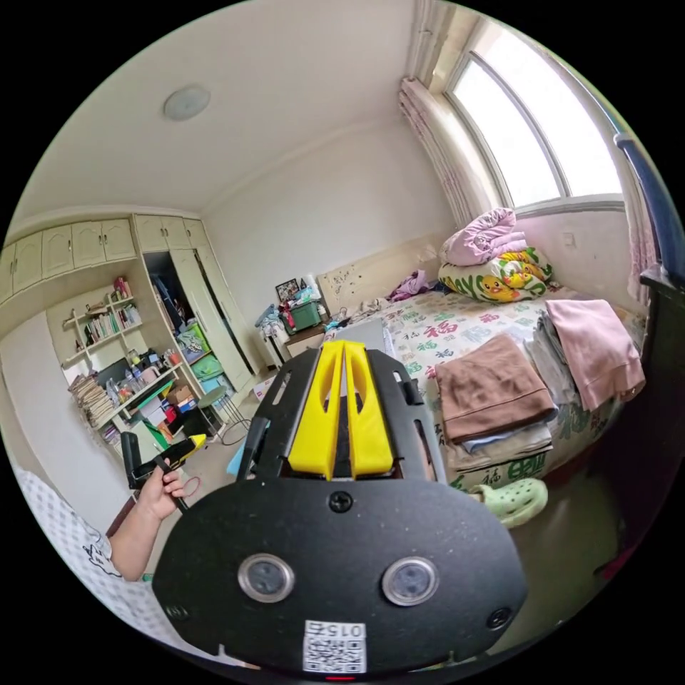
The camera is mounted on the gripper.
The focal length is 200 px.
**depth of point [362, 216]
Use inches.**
I'd say 92.8 inches.

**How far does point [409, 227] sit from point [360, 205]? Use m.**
My estimate is 0.708 meters.

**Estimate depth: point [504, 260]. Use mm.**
Depth: 1041 millimeters.

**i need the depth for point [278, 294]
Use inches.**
Estimated at 115.2 inches.

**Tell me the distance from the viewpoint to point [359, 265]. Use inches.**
Its depth is about 102.5 inches.

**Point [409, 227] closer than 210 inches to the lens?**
yes

